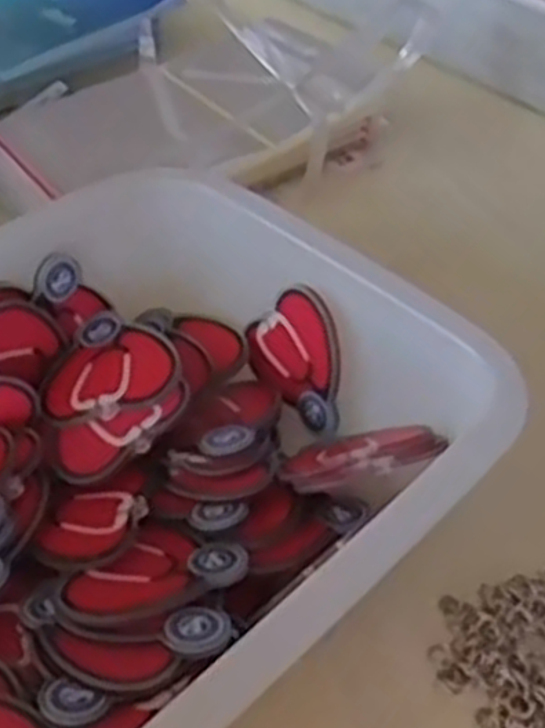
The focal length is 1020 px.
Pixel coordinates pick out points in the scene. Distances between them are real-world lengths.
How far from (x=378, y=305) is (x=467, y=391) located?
4.4cm

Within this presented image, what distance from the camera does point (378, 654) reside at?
33.1 centimetres

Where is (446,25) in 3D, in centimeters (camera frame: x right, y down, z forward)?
(9.8, -18.9, 56.1)

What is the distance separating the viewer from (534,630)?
1.117 ft

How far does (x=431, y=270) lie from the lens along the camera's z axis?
0.48 m

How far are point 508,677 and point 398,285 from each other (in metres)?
0.13

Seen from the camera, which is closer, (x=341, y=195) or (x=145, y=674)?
(x=145, y=674)

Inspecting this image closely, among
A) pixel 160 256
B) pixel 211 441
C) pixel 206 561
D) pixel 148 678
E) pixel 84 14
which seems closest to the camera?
pixel 148 678

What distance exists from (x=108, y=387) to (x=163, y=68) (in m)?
0.26

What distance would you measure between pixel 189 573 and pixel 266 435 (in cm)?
6.7

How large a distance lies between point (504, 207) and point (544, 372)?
10.3 cm

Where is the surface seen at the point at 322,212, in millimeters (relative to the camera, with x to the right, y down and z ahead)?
(24, -74, 493)

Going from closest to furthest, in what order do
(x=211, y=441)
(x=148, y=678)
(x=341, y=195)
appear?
(x=148, y=678)
(x=211, y=441)
(x=341, y=195)

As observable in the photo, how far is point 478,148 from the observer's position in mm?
534

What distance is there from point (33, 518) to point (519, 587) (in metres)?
0.16

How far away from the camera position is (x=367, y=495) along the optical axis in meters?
0.35

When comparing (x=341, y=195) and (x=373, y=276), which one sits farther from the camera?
(x=341, y=195)

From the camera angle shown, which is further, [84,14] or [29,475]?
[84,14]

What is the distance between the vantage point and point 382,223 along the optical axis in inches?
19.04

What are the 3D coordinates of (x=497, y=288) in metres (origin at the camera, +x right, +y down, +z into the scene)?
(0.102, -0.035, 0.472)

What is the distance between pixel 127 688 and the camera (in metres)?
0.29

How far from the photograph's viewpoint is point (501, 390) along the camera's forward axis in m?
0.33

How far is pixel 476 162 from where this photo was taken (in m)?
0.53
